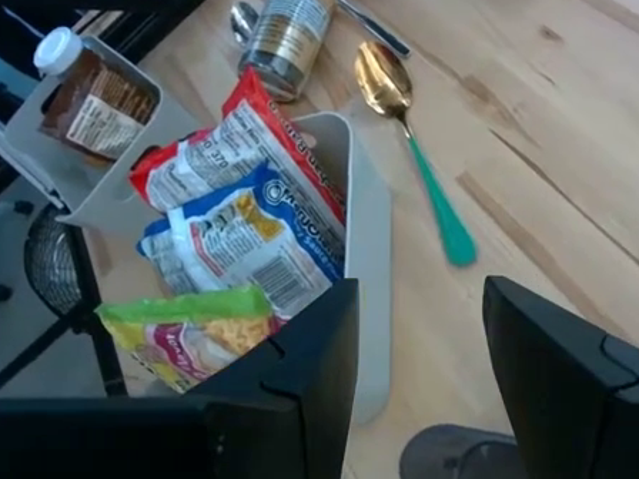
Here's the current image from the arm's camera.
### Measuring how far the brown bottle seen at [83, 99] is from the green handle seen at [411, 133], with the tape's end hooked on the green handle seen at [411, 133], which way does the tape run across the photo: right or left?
left

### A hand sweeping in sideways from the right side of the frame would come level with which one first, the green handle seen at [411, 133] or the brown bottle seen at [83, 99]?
the green handle

